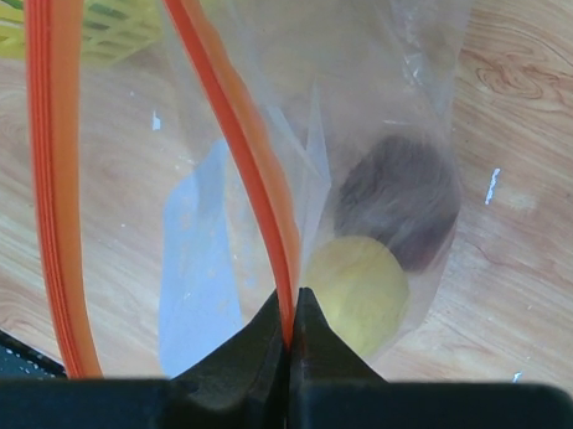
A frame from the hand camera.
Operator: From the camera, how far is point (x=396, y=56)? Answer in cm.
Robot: Depth: 32.9 centimeters.
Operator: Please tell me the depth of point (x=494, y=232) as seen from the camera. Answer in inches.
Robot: 13.1 inches.
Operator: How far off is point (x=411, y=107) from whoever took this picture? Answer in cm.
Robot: Approximately 33.2 centimeters.
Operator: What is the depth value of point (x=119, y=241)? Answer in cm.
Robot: Point (x=119, y=241) sits about 39.5 centimeters away.
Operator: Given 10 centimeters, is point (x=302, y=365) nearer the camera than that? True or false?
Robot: True
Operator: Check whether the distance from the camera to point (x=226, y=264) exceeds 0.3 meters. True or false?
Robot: True
